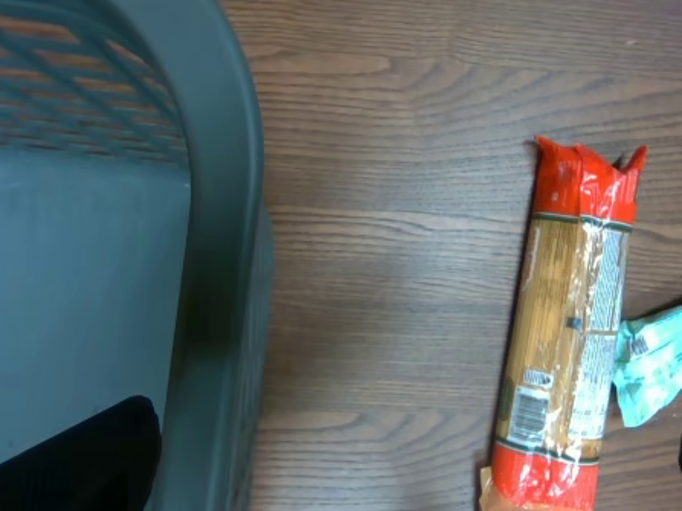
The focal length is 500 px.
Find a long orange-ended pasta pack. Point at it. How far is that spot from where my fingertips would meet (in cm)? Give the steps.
Where the fingertips would meet: pixel (407, 425), depth ≈ 9.5 cm
Long orange-ended pasta pack: pixel (540, 476), depth ≈ 37.8 cm
Ahead = object depth − fingertip depth = 37.8 − 9.5 = 28.3 cm
Right of the fingertips ≈ 9.9 cm
Down from the fingertips ≈ 14.0 cm
Distance = √(ahead² + right² + down²) = √(28.3² + 9.9² + 14.0²) = 33.1 cm
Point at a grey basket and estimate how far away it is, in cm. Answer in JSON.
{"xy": [99, 263], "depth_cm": 36.2}
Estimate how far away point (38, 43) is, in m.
0.178
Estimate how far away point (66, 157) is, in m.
0.355
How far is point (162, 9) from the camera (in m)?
0.125
